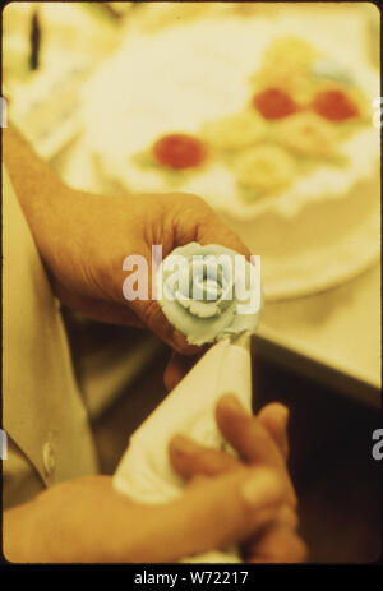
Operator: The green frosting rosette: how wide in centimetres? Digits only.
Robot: 5.5
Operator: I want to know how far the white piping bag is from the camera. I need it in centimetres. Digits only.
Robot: 44.8
